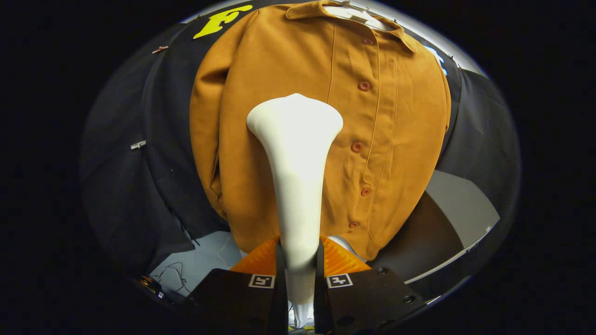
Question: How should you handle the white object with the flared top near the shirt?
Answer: Keep a firm, steady grip on its narrow part and move it gently so it doesn't snag the fabric or buttons.

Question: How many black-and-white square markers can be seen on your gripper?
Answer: There are two black-and-white square markers on the gripper.

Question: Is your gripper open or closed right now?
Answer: It is closed around the lower part of a white object.

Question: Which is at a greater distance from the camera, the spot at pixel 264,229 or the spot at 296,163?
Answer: the spot at pixel 264,229

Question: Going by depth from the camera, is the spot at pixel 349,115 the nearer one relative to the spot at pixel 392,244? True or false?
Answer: true

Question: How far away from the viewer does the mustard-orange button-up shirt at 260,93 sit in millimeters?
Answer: around 138 millimetres

